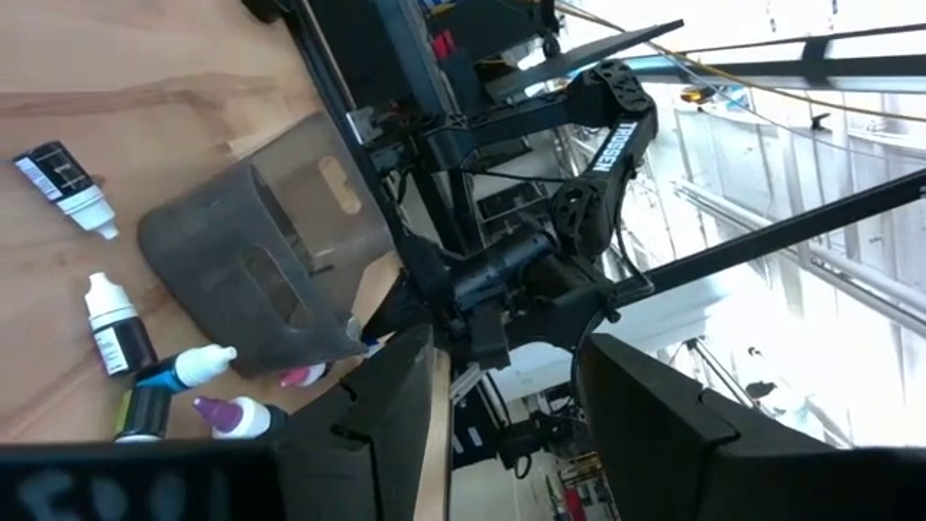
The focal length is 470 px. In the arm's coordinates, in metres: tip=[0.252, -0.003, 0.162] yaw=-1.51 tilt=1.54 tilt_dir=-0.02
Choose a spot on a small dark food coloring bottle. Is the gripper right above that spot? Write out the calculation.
Small dark food coloring bottle: pixel (142, 417)
Going straight down, the gripper lands at: (10, 513)
Offset right in the image ≈ 0.005 m
Offset up in the image ≈ 0.040 m
Image right, in the arm's axes = (cos(yaw), sin(yaw)) = (cos(-1.51), sin(-1.51)) = (0.061, -0.998)
Image up, in the arm's axes = (-sin(yaw), cos(yaw)) = (0.998, 0.061)
Move = offset right × image right + offset up × image up = 0.005 × (0.061, -0.998) + 0.040 × (0.998, 0.061) = (0.040, -0.003) m
Goal = tip + move = (0.252, -0.003) + (0.040, -0.003) = (0.292, -0.006) m
Distance to move = √(0.040² + (-0.003)²) = 0.040 m
Lined up (within 0.02 m)? 0.040 ≥ 0.02, so no
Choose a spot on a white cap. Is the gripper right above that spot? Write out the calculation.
White cap: pixel (110, 308)
Going straight down, the gripper lands at: (10, 513)
Offset right in the image ≈ -0.031 m (measured parallel to the ground, though from here the point appears right of the landing spot)
Offset up in the image ≈ 0.063 m
Image right, in the arm's axes = (cos(yaw), sin(yaw)) = (cos(-1.51), sin(-1.51)) = (0.061, -0.998)
Image up, in the arm's axes = (-sin(yaw), cos(yaw)) = (0.998, 0.061)
Move = offset right × image right + offset up × image up = -0.031 × (0.061, -0.998) + 0.063 × (0.998, 0.061) = (0.061, 0.035) m
Goal = tip + move = (0.252, -0.003) + (0.061, 0.035) = (0.313, 0.032) m
Distance to move = √(0.061² + 0.035²) = 0.070 m
Lined up (within 0.02 m)? 0.070 ≥ 0.02, so no
